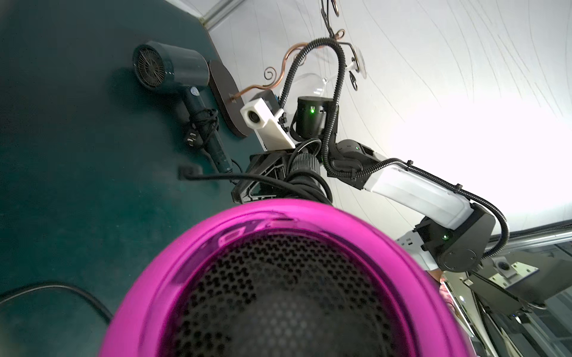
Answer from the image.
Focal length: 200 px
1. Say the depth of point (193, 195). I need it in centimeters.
35.0 centimeters.
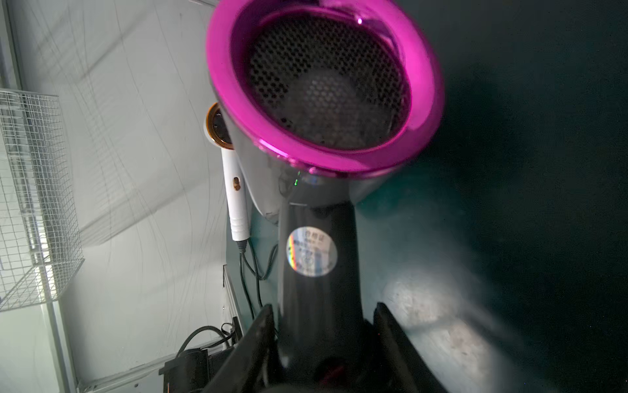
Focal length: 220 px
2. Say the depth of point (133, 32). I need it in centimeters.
50.9 centimeters.
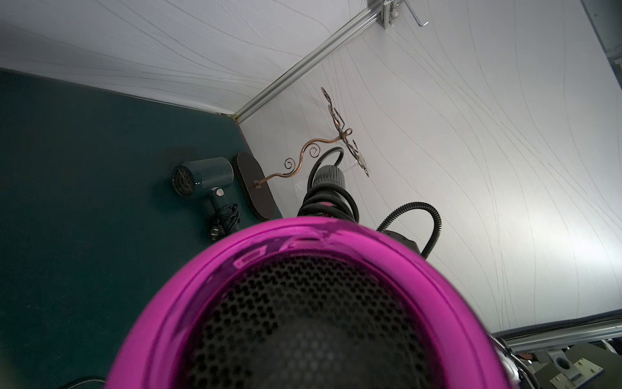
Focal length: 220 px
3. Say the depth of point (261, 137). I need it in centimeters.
81.5 centimeters.
